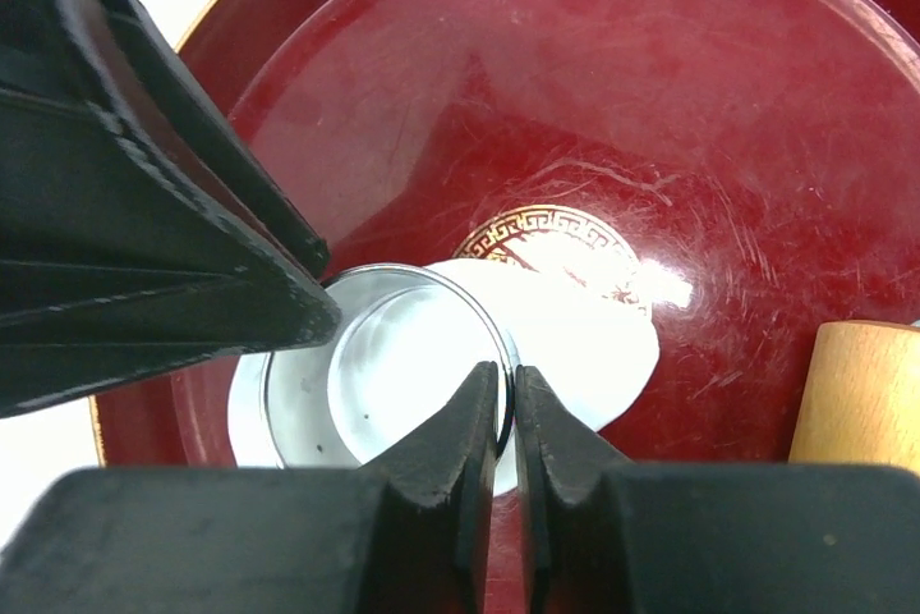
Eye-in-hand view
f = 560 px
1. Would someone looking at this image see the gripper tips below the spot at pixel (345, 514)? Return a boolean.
False
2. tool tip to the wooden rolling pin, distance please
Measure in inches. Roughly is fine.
4 inches
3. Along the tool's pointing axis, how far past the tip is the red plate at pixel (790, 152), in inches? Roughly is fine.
3 inches
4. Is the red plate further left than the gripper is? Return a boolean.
False
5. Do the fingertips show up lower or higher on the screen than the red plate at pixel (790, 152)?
Lower
